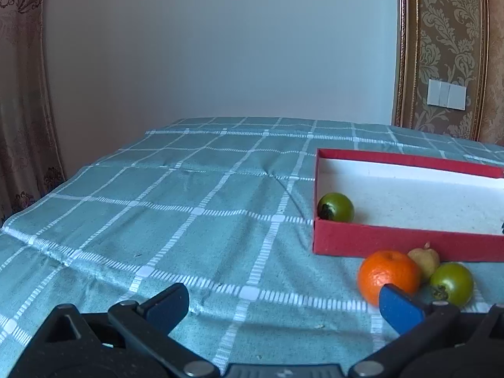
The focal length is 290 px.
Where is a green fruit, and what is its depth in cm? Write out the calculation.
Position in the image: (336, 206)
Endpoints: (318, 204), (354, 210)
Size in pixels = sqrt((354 - 318)^2 + (210 - 204)^2) = 36 px
Real size: about 3.4 cm
Distance from the camera = focal length * real size / size in pixels = 290 * 3.4 / 36 = 27.4 cm
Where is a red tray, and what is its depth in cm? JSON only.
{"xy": [441, 245], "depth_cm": 21.4}
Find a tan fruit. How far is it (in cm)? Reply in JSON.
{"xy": [425, 259], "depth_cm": 19.7}
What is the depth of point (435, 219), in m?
0.287
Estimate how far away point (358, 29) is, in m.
0.755
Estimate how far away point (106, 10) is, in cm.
65.5
